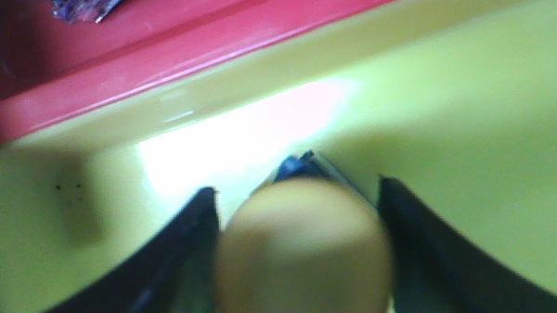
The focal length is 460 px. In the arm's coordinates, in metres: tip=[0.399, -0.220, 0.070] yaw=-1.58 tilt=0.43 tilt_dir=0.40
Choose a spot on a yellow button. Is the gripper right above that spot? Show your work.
Yellow button: pixel (304, 257)
Where the gripper would land: (305, 218)
Offset right in the image ~ 0.004 m
Offset up in the image ~ -0.001 m
Image right, in the arm's axes = (cos(yaw), sin(yaw)) = (cos(-1.58), sin(-1.58)) = (-0.009, -1.000)
Image up, in the arm's axes = (-sin(yaw), cos(yaw)) = (1.000, -0.009)
Move = offset right * image right + offset up * image up = 0.004 * (-0.009, -1.000) + (-0.001) * (1.000, -0.009) = (-0.001, -0.004) m
New position = tip + move = (0.399, -0.220) + (-0.001, -0.004) = (0.398, -0.224) m
Length of the move = sqrt((-0.001)**2 + (-0.004)**2) = 0.004 m
Lined up (within 0.02 m)? 0.004 < 0.02, so yes
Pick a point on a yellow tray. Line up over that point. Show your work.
Yellow tray: pixel (483, 123)
Where the gripper would land: (305, 218)
Offset right in the image ~ 0.053 m
Offset up in the image ~ 0.022 m
Image right, in the arm's axes = (cos(yaw), sin(yaw)) = (cos(-1.58), sin(-1.58)) = (-0.009, -1.000)
Image up, in the arm's axes = (-sin(yaw), cos(yaw)) = (1.000, -0.009)
Move = offset right * image right + offset up * image up = 0.053 * (-0.009, -1.000) + 0.022 * (1.000, -0.009) = (0.022, -0.053) m
New position = tip + move = (0.399, -0.220) + (0.022, -0.053) = (0.421, -0.273) m
Length of the move = sqrt(0.022**2 + (-0.053)**2) = 0.057 m
Already lined up (within 0.02 m)? 0.057 >= 0.02, so no
